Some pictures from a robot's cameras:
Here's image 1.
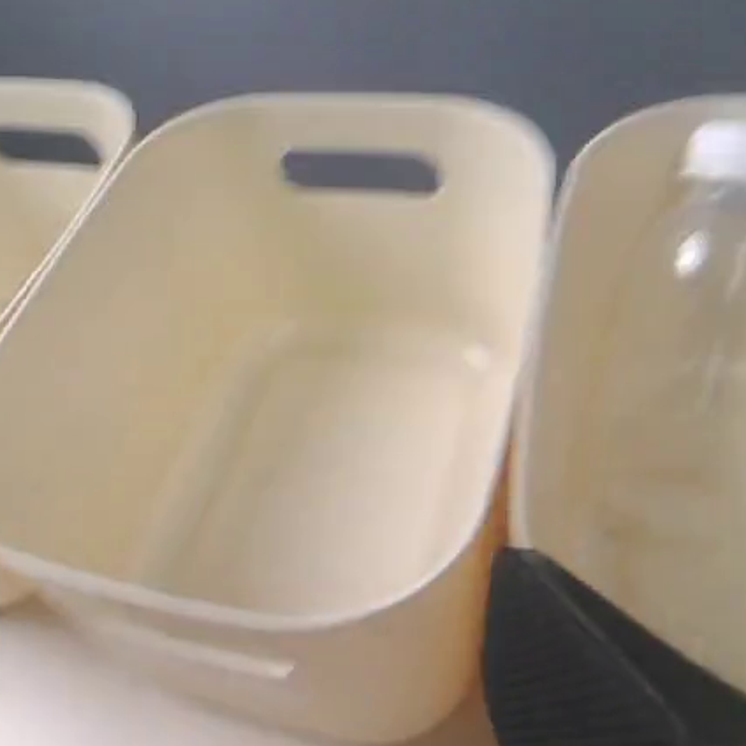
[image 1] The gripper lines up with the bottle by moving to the right.
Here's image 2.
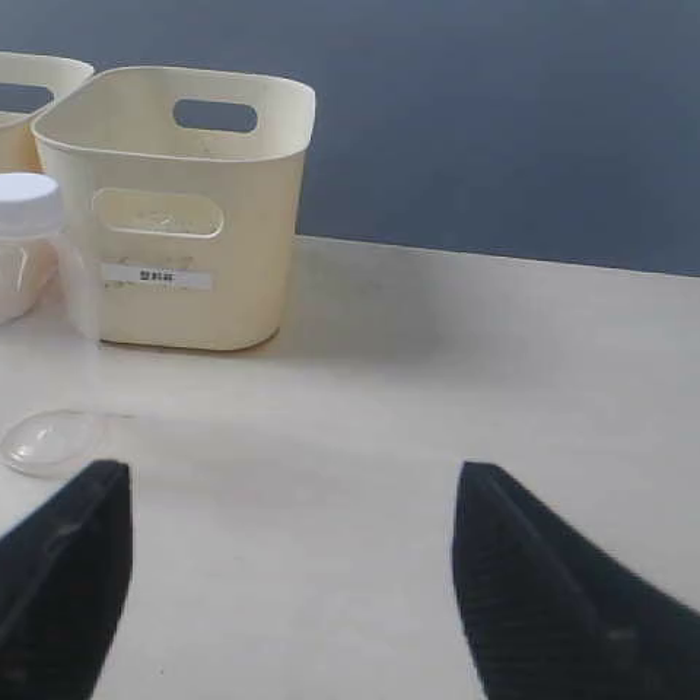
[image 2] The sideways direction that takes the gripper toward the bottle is left.
